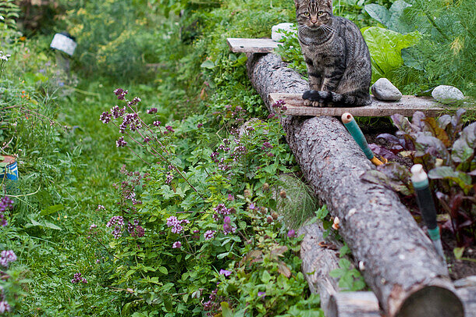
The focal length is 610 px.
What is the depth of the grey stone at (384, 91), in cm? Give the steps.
Opposite edges: (371, 92), (401, 92)
Physical size: about 17.0 cm
Size in pixels = 401 - 371 = 30 px
Depth = focal length * physical size / size in pixels = 610 * 17.0 / 30 = 345.7 cm
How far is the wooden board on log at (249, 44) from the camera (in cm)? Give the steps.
Opposite edges: (227, 44), (277, 45)
Physical size: about 34.5 cm
Size in pixels = sqrt((277 - 227)^2 + (45 - 44)^2) = 50 px
Depth = focal length * physical size / size in pixels = 610 * 34.5 / 50 = 420.9 cm
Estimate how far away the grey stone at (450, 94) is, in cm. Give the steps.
Opposite edges: (431, 95), (464, 95)
Physical size: about 18.2 cm
Size in pixels = 464 - 431 = 33 px
Depth = focal length * physical size / size in pixels = 610 * 18.2 / 33 = 336.4 cm
